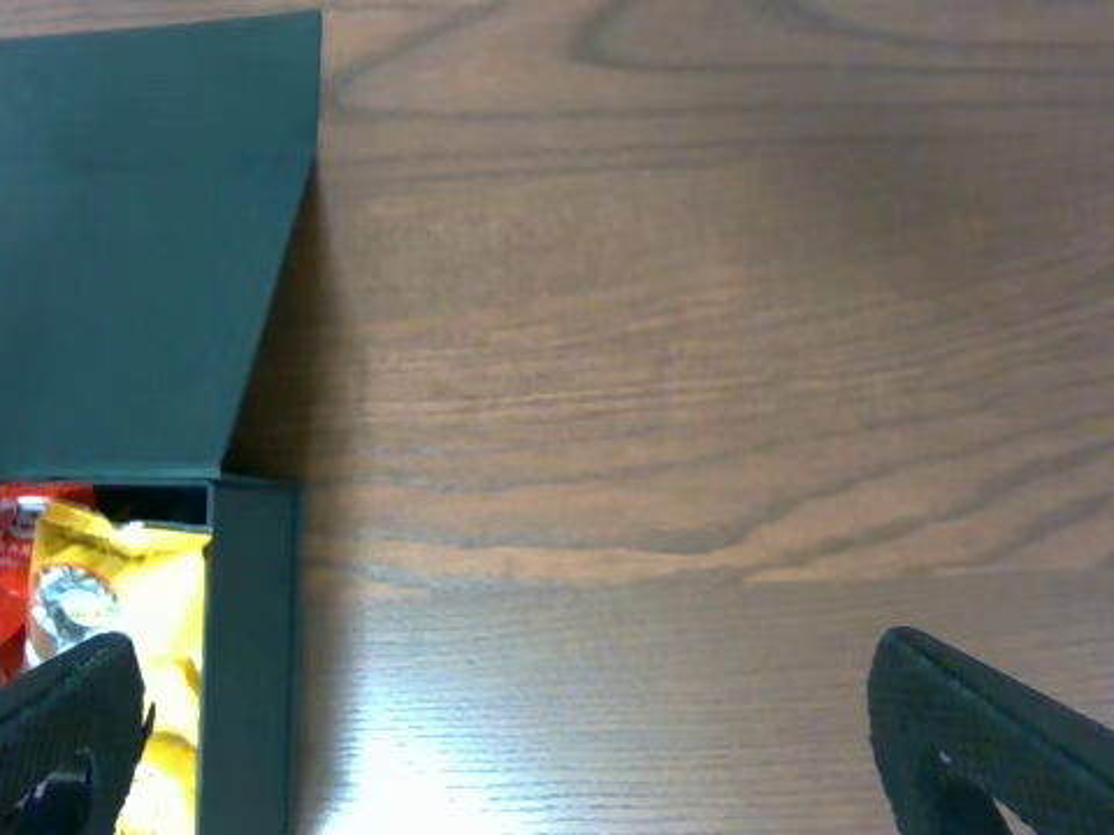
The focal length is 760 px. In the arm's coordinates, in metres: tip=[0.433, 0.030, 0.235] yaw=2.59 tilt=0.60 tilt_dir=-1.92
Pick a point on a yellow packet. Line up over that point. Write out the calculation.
Yellow packet: pixel (117, 571)
Going straight down, the gripper lands at: (569, 580)
Gap right in the picture ≈ -0.164 m
Gap up in the picture ≈ 0.005 m
Picture right, in the arm's axes = (cos(yaw), sin(yaw)) = (cos(2.59), sin(2.59)) = (-0.852, 0.524)
Picture up, in the arm's axes = (-sin(yaw), cos(yaw)) = (-0.524, -0.852)
Move = gap right × picture right + gap up × picture up = -0.164 × (-0.852, 0.524) + 0.005 × (-0.524, -0.852) = (0.137, -0.090) m
New position = tip + move = (0.433, 0.030) + (0.137, -0.090) = (0.570, -0.060) m
Distance to move = √(0.137² + (-0.090)²) = 0.164 m
Lined up to begin with (within 0.02 m)? 0.164 ≥ 0.02, so no
